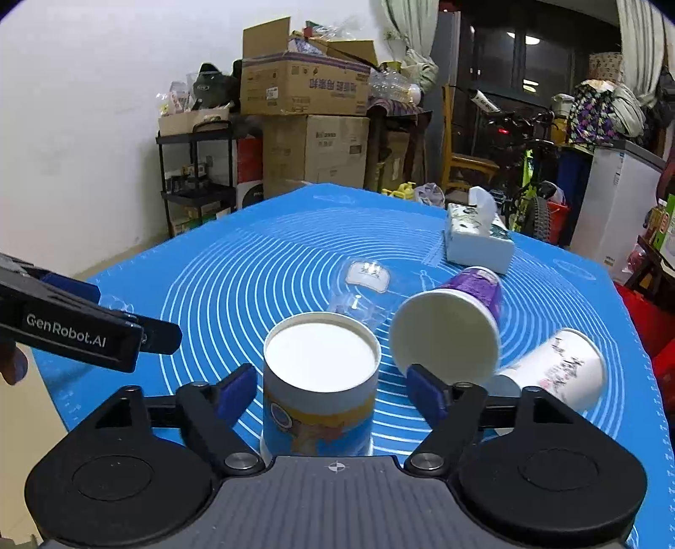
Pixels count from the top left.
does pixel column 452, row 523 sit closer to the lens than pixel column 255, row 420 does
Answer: Yes.
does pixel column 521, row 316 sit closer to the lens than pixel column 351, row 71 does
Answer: Yes.
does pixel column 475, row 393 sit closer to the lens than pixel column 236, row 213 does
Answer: Yes.
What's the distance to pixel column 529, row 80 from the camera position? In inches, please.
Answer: 79.5 in.
